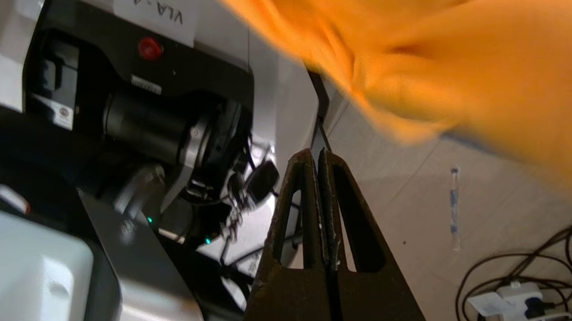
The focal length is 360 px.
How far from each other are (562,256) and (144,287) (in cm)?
100.1

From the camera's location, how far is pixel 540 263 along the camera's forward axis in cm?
85.9

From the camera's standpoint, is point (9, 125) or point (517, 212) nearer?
point (9, 125)

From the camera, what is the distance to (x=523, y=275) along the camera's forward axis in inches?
34.81

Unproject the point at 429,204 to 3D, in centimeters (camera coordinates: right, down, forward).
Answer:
(33.8, 10.4, 82.9)

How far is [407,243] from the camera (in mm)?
889

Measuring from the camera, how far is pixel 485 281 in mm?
917

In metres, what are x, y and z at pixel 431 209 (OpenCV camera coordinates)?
(0.347, 0.118, 0.837)

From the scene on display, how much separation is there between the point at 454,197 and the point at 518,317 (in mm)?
418

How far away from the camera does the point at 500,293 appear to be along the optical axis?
900 millimetres

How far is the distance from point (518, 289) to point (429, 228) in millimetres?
296

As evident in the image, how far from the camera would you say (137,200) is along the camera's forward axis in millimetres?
308

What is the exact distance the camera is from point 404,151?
78.4 cm

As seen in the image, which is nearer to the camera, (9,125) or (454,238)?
(9,125)

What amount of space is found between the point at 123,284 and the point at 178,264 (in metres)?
0.038

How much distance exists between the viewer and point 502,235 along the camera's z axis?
2.766ft

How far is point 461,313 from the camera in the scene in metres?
0.981

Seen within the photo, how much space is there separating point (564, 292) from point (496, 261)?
197 millimetres

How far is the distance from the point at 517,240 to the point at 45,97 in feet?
3.346

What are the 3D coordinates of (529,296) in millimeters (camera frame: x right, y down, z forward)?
(621, 347, 877)
